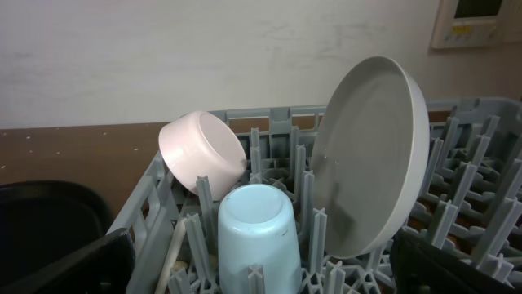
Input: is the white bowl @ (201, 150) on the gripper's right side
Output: No.
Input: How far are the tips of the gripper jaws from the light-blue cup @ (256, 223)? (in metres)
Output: Approx. 0.10 m.
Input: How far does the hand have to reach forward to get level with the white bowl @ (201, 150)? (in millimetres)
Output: Approx. 195 mm.
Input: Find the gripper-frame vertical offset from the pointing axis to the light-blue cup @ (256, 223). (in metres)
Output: Down by 0.06 m.
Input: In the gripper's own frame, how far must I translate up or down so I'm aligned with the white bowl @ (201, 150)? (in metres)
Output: Down by 0.06 m.
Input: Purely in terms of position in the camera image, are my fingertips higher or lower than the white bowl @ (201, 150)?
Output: Lower.
